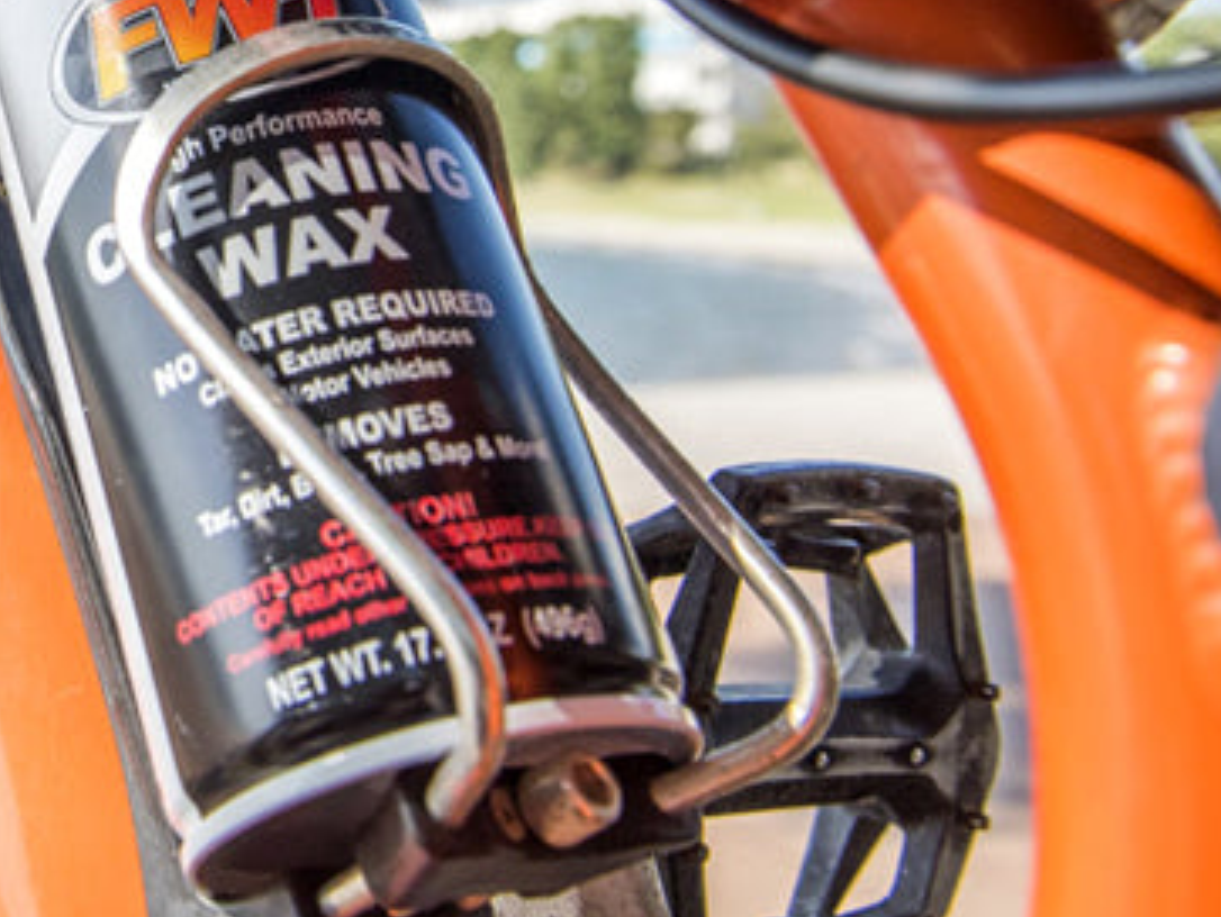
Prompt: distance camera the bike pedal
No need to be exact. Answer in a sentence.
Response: It's 496 millimetres away.

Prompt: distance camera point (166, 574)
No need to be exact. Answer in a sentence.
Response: It's 429 millimetres away.

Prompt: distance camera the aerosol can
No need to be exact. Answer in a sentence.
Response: It's 430 millimetres away.

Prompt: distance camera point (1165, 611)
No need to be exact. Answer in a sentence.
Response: It's 373 millimetres away.

